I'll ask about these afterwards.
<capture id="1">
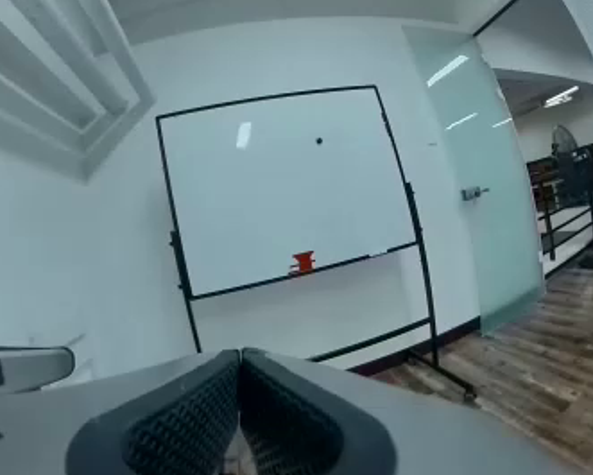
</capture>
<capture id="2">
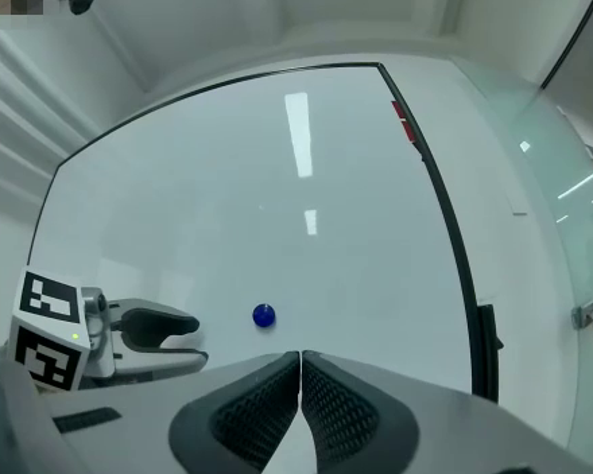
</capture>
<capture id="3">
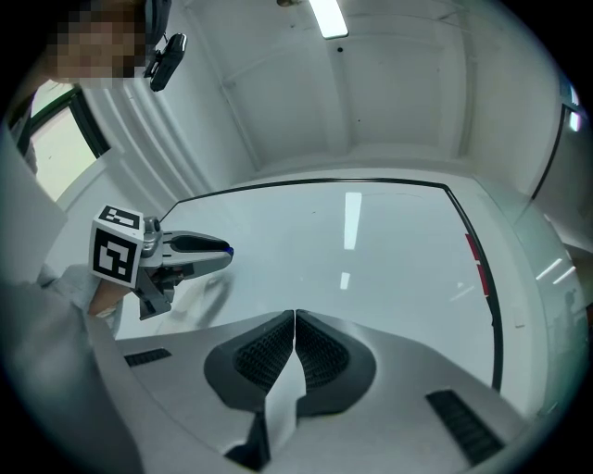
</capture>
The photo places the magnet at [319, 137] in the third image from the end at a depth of 1.33 meters.
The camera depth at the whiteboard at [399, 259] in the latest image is 0.18 meters.
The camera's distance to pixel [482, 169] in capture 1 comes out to 1.93 meters.
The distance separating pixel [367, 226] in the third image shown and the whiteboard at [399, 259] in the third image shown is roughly 0.08 meters.
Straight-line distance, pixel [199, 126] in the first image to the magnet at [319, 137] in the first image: 0.60 meters.
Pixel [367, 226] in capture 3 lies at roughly 0.24 meters from the camera.
